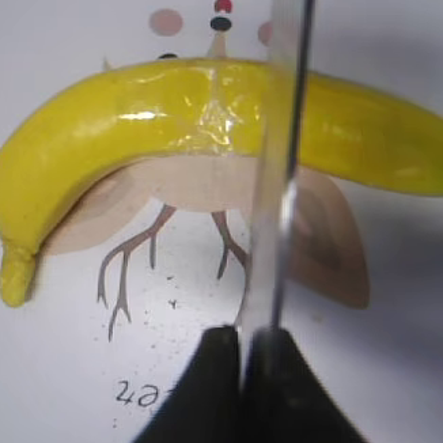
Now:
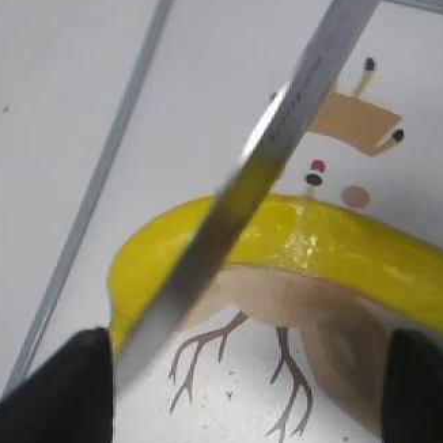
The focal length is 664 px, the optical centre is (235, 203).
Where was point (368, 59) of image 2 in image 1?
out of view
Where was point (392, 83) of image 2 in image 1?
out of view
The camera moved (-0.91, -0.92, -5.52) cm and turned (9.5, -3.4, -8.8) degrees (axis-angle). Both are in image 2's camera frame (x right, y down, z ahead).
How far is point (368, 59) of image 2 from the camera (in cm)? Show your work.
Match in image 1: out of view, so can't triangulate
Depth ≈ 32.9 cm
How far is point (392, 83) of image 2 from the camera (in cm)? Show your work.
Match in image 1: out of view, so can't triangulate
Depth ≈ 32.4 cm
